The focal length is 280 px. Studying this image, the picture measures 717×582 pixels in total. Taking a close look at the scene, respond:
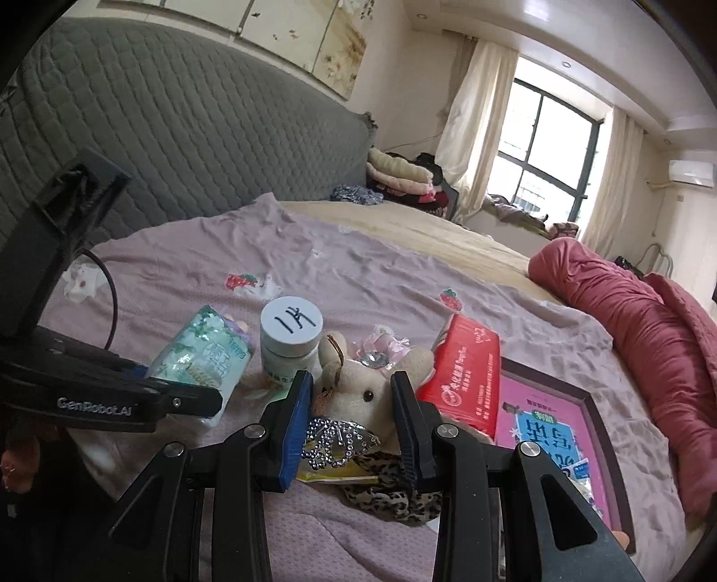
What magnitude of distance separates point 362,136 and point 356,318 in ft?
5.366

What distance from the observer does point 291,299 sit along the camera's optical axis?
0.221 m

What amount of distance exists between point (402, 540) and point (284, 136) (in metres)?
1.148

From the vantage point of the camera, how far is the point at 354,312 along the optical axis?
420 mm

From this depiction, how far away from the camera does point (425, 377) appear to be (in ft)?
0.444

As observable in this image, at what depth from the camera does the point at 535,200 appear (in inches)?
112.50

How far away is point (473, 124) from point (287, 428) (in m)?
3.017

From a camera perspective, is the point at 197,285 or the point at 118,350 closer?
the point at 118,350

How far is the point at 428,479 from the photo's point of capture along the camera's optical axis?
65 mm

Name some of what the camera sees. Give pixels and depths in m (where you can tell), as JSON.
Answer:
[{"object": "rolled red duvet", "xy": [628, 314]}, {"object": "curtained window", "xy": [551, 166]}, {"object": "plush rabbit", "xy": [359, 390], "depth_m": 0.109}, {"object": "air conditioner", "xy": [690, 173]}, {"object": "white jar", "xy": [290, 340], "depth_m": 0.191}, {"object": "wide bed", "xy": [403, 287], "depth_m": 0.535}]

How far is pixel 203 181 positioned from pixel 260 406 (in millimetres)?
680

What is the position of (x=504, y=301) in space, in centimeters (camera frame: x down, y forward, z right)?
(-1.4, 63.8, 38.8)

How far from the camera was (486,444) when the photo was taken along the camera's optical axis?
0.072 m

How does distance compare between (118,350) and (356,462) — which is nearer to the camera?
(356,462)

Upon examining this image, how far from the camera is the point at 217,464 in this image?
0.062 m

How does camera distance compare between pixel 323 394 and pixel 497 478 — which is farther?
pixel 323 394

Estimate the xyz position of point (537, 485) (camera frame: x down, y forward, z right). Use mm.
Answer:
(47, 49, 48)

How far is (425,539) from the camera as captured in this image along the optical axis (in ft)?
0.495
